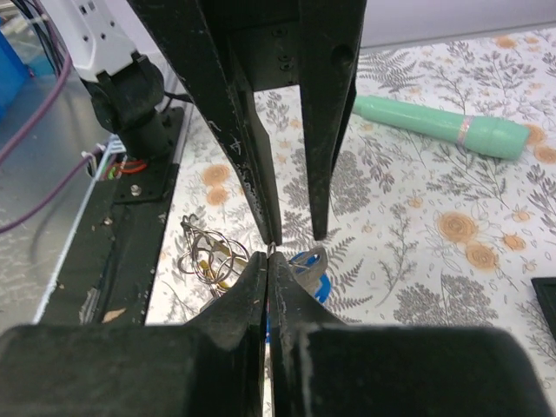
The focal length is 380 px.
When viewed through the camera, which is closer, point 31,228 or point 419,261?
point 419,261

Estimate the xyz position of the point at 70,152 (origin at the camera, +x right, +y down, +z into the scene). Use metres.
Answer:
(-0.331, -0.089, 0.589)

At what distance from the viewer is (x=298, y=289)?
10.0cm

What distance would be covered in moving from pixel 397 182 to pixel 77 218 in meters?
0.415

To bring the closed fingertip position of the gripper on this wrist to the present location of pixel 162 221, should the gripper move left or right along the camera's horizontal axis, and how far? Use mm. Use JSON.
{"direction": "left", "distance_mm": 141}

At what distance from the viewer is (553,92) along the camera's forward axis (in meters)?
0.520

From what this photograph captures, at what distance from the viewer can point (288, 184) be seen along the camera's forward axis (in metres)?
0.481

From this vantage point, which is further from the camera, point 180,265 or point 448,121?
point 448,121

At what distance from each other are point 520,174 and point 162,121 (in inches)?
19.43

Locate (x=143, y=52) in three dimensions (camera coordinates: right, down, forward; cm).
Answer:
(-27.6, -32.0, 76.4)

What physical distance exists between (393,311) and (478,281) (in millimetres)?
88

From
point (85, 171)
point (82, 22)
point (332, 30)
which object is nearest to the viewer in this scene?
point (332, 30)

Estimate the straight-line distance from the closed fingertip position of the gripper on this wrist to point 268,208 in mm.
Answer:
23

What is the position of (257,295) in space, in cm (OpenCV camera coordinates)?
(-0.5, 2.2, 9.7)

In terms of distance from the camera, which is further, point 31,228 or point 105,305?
point 31,228

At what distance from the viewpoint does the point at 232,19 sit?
0.443 ft

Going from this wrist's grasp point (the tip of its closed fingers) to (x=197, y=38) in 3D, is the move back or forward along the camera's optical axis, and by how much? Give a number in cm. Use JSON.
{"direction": "back", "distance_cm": 3.1}

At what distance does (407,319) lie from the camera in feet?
1.155

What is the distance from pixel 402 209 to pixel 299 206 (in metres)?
0.119

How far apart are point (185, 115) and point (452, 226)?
42.9 cm

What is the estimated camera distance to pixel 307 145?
14.1cm

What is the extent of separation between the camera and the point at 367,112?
0.527 meters

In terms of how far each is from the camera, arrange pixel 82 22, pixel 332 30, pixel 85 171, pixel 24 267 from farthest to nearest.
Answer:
1. pixel 85 171
2. pixel 24 267
3. pixel 82 22
4. pixel 332 30

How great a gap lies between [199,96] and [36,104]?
0.732 meters

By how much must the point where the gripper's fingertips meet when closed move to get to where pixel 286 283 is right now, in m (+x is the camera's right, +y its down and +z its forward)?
(0.006, 0.001, -0.044)

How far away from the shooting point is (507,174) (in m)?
0.442

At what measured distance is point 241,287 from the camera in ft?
0.336
